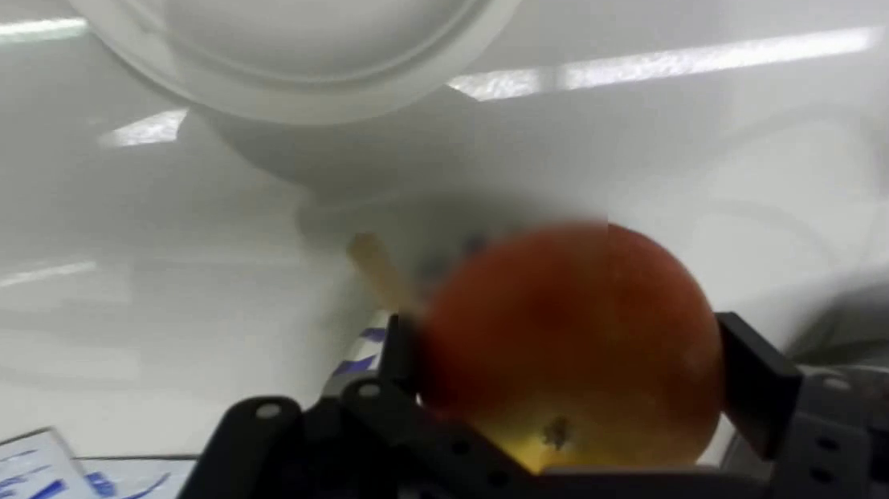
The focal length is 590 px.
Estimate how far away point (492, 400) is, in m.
0.13
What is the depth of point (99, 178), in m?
0.18
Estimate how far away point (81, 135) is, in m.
0.18
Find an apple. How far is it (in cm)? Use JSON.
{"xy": [572, 363], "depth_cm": 12.3}
